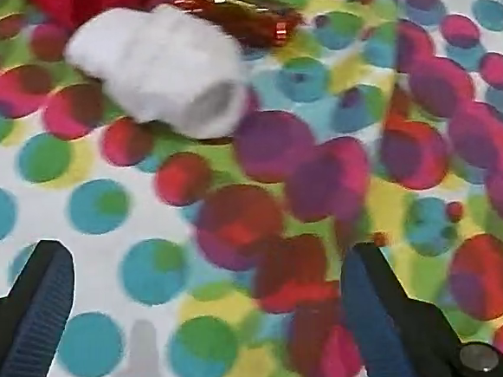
Q: Is the rolled white sock narrow enough for fingers limited to a 20 mm opening?
A: no
Q: In camera terms, the target is the rolled white sock at (165,68): what left/right, up/down and forward/back move should the red foil-wrapped candy at (239,9) make to get there? Report lengths in millimetres. Count left and up and forward as positive.
A: [28, -28, -39]
